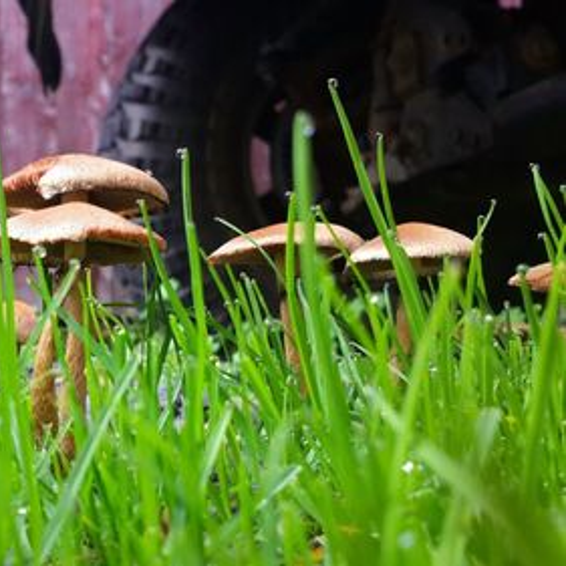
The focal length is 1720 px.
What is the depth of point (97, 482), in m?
0.298
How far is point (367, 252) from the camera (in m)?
0.424
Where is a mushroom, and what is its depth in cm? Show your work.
Pixel: (61, 248)
Edge pixels: (63, 452), (83, 204)
Apparent size = √((83 - 63)² + (452 - 204)²) = 249 px
True size ≈ 5.3 cm
Depth = focal length · true size / apparent size = 1720 · 5.3 / 249 = 36.6 cm
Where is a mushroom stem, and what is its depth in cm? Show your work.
Pixel: (75, 349)
Edge pixels: (71, 458), (79, 242)
Apparent size = √((79 - 71)² + (458 - 242)²) = 216 px
True size ≈ 4.7 cm
Depth = focal length · true size / apparent size = 1720 · 4.7 / 216 = 37.4 cm
